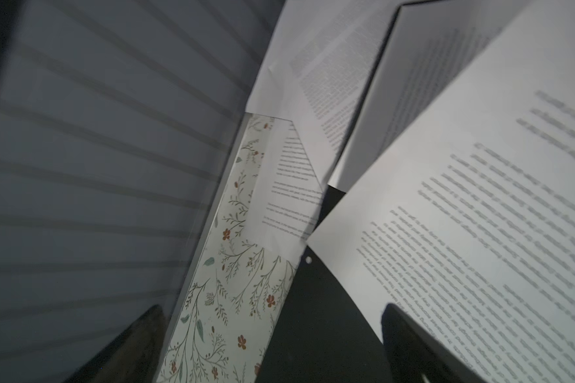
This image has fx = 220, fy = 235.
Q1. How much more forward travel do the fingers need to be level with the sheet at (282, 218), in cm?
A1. About 19.4 centimeters

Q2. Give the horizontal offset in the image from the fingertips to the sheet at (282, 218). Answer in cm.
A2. 1.7 centimeters right

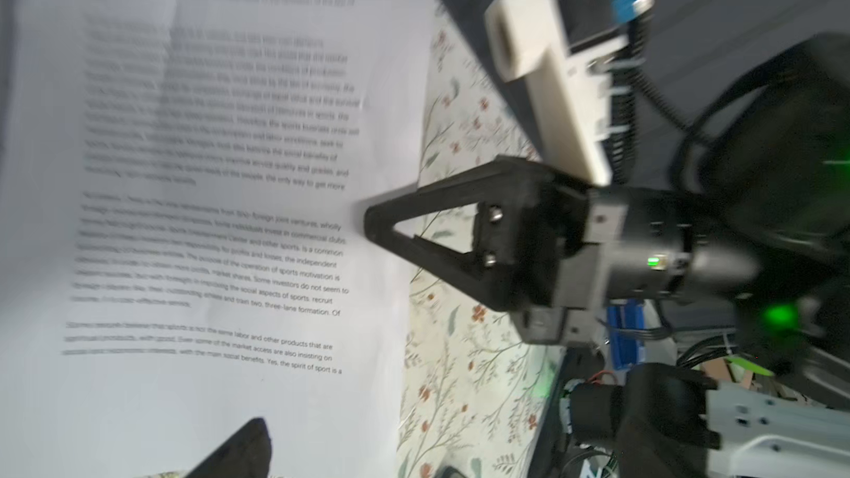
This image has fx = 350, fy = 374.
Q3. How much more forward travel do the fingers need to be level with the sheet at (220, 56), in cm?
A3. About 13.0 centimeters

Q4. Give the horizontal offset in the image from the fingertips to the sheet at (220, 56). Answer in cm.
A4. 10.6 centimeters left

